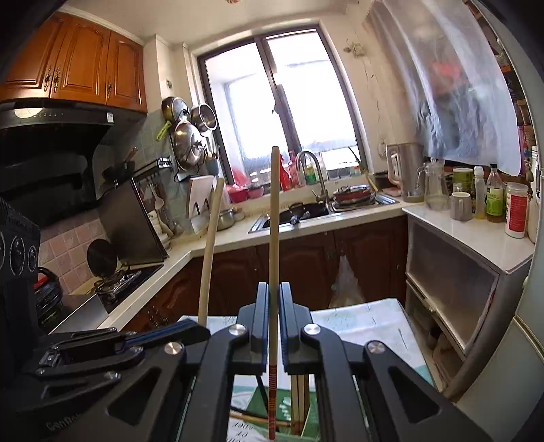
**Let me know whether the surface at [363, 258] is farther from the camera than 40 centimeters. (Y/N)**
Y

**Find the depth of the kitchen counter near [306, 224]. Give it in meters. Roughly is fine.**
The depth is 0.92 meters.

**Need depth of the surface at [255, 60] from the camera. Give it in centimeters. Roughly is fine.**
124 centimeters from the camera.

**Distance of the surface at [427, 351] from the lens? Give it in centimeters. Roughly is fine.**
About 67 centimeters.

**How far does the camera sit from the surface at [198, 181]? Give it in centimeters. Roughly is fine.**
That's 109 centimeters.

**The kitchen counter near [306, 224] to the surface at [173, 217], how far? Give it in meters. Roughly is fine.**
Roughly 0.77 meters in a straight line.

